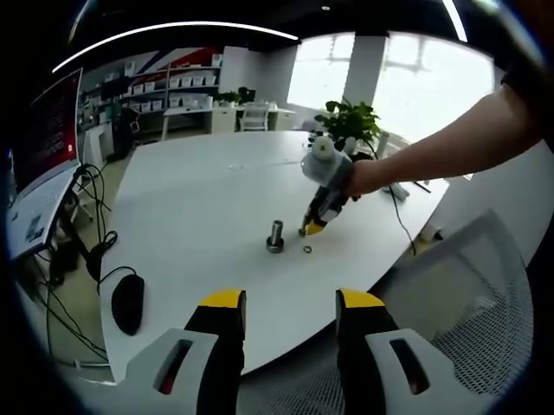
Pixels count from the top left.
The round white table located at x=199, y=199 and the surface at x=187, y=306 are 0.317 metres apart.
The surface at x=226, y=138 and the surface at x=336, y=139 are 0.655 metres apart.
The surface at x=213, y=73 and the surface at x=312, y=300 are 6.539 metres apart.
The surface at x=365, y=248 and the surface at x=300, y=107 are 4.811 metres apart.
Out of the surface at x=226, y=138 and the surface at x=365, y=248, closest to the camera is the surface at x=365, y=248.
